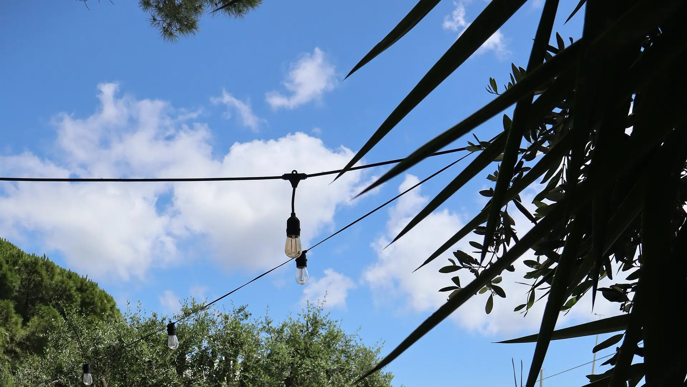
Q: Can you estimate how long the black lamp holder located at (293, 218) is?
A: 0.19 meters
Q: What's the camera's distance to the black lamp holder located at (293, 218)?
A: 1.83 meters
